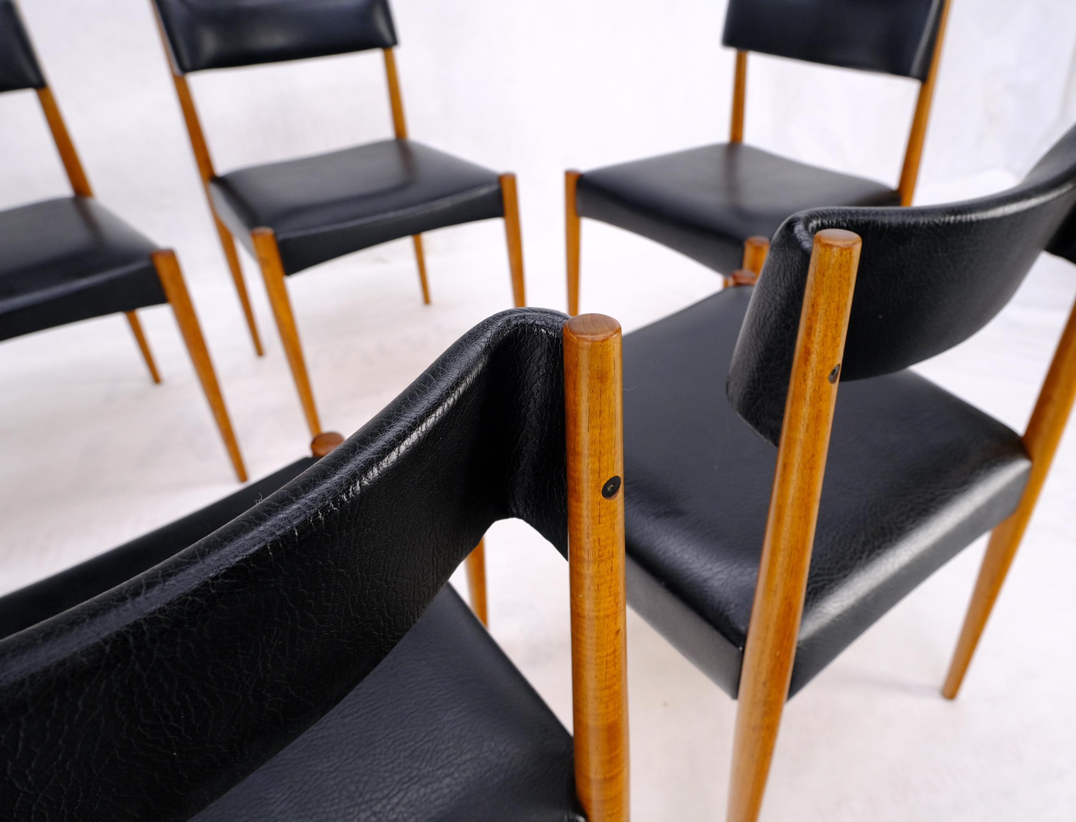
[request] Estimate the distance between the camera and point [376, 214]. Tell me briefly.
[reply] About 1.49 m.
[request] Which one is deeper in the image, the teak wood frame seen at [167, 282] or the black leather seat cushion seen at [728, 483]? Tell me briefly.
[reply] the teak wood frame
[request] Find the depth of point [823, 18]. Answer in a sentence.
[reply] Point [823, 18] sits about 1.62 m away.
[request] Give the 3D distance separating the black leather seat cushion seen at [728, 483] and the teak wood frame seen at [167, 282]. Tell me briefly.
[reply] Around 0.87 m, point to point.
